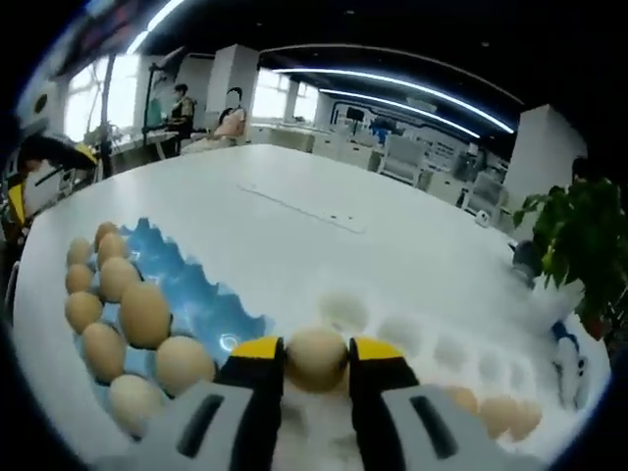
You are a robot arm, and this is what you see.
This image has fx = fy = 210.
**Need to know if the spot at pixel (424, 181) is further from the camera than the blue moulded egg tray @ (201, 299).**
yes

**Pick the nearer of the spot at pixel (232, 344) and the spot at pixel (436, 276).**
the spot at pixel (232, 344)

**From this vantage point, how far off is the spot at pixel (166, 235) (millimeters)?**
233 millimeters

**What's the distance to the spot at pixel (178, 151) from the camera position (millimeters)?**
1783 millimeters

